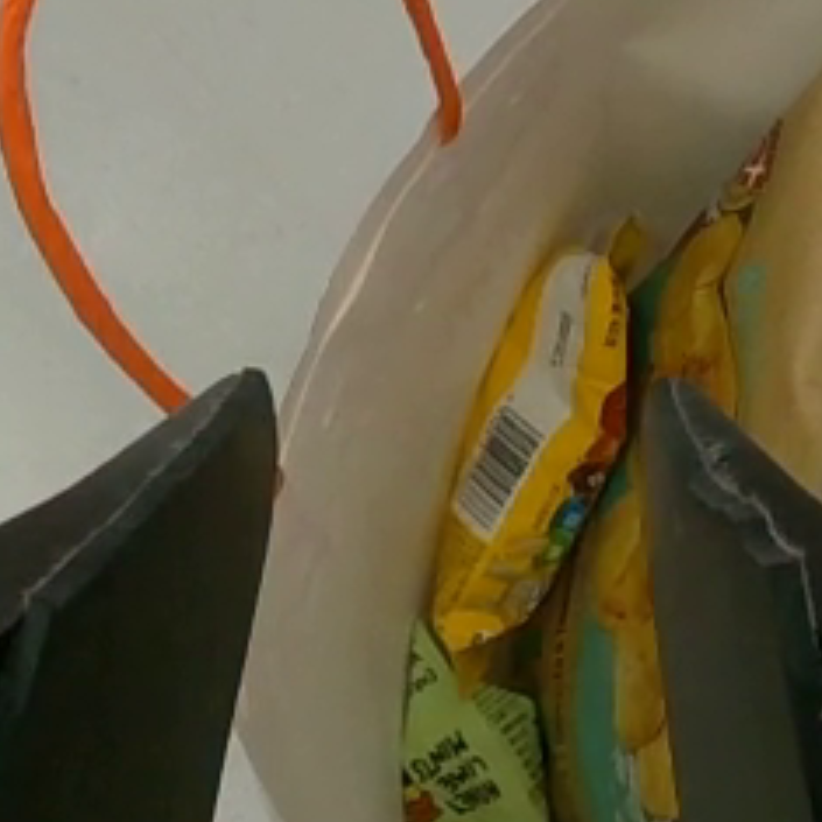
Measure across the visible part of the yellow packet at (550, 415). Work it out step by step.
Real size ≈ 10.9 cm
Endpoints: (455, 655), (611, 265)
Size in the image = √((611 − 455)² + (655 − 265)²) = 420 px
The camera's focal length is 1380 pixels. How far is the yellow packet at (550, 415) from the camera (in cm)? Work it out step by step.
Distance from the camera = focal length × real size / size in the image = 1380 × 10.9 / 420 = 35.8 cm
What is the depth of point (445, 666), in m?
0.354
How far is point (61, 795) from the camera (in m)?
0.081
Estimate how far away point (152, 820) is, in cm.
10.0
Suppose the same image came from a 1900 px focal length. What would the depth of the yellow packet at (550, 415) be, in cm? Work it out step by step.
Distance from the camera = focal length × real size / size in the image = 1900 × 10.9 / 420 = 49.3 cm
